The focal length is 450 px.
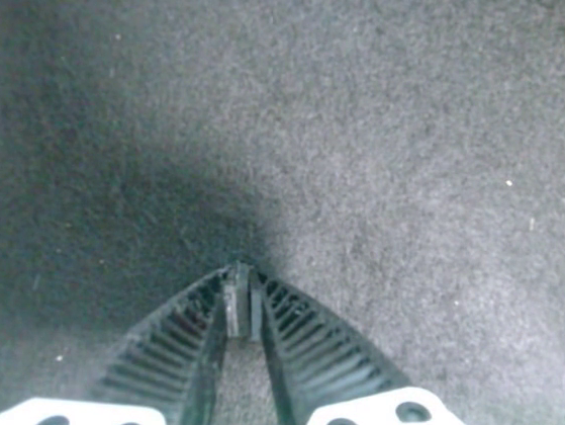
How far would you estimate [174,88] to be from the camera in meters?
0.14

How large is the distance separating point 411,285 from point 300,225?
0.04 meters

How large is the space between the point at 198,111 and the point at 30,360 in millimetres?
91

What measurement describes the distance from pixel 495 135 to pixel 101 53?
122 millimetres

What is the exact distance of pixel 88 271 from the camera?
13.9 cm

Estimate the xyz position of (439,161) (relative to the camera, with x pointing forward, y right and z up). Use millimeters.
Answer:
(143, 49, 16)

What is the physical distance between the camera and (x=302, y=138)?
0.14 meters

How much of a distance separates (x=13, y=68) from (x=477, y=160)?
14.1 cm

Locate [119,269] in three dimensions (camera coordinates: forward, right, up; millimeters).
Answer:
(140, -49, -17)

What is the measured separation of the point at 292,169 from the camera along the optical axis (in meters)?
0.14

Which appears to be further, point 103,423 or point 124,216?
point 124,216

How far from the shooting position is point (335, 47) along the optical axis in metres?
0.14

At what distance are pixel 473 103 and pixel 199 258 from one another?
0.320 ft

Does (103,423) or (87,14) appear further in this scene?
(87,14)

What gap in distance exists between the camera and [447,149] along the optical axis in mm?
142

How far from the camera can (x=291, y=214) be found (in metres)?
0.14

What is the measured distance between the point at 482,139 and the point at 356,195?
0.142 ft

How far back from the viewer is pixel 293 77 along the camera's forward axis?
137 mm

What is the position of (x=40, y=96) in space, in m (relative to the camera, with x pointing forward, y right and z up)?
(0.133, -0.070, 0.034)

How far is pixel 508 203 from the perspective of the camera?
0.14 metres
